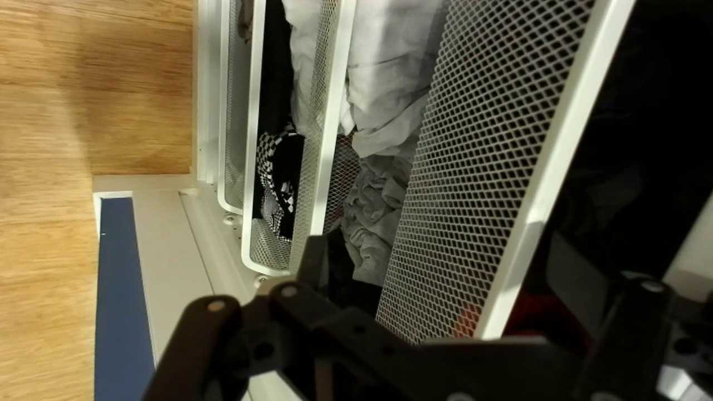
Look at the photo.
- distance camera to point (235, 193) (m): 0.710
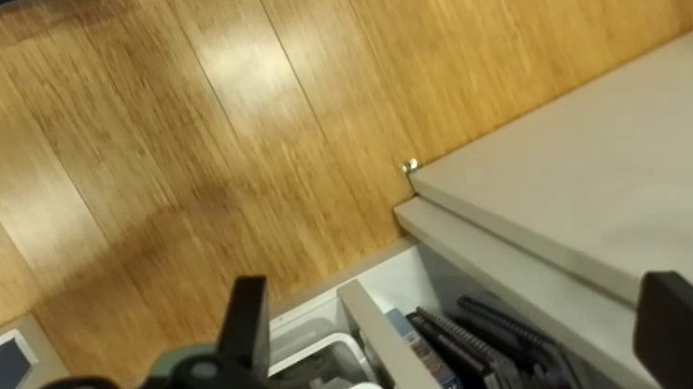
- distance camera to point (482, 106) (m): 1.224
